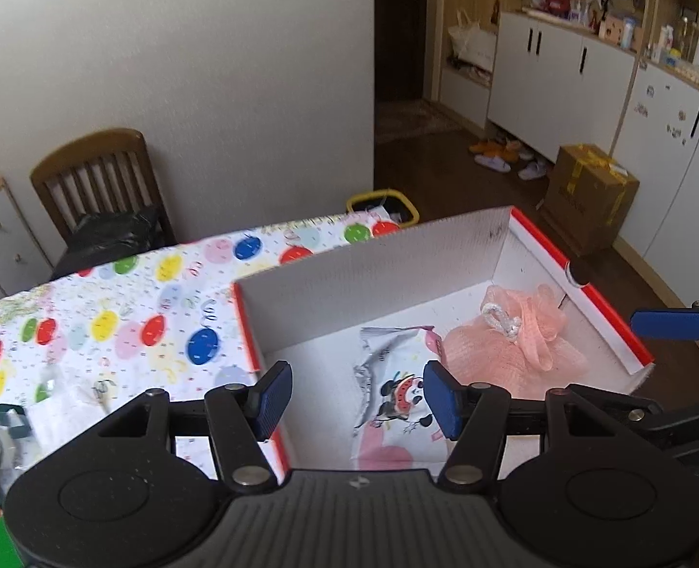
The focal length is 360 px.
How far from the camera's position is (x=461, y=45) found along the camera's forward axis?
6.913 feet

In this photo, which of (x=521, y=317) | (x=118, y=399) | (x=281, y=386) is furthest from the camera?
(x=118, y=399)

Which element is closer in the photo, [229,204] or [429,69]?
[229,204]

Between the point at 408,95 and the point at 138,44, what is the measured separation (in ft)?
7.698

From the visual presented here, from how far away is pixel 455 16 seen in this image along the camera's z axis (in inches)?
79.86

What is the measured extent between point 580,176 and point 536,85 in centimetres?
69.7

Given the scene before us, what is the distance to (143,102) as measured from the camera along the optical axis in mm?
797

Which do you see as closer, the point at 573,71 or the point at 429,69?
the point at 573,71

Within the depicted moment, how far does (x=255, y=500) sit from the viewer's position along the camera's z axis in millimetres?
52

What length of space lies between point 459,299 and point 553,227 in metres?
1.478

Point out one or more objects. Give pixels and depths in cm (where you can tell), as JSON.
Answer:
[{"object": "counter", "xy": [120, 308], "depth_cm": 38.3}, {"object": "white box", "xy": [372, 269], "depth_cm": 31.4}, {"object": "pink mesh bath pouf", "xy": [517, 347]}, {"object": "panda-print packet", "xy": [401, 391], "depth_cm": 27.2}]

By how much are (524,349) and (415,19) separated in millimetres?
2782

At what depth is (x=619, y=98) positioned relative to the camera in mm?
1118

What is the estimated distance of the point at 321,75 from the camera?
0.941m

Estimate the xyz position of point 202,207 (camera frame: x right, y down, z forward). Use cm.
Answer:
(-48.2, -24.9, 110.4)

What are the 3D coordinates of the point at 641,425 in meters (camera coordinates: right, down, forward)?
(0.105, 0.052, 0.092)

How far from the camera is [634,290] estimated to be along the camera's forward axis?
49.76 inches

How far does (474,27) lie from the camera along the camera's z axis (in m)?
1.962
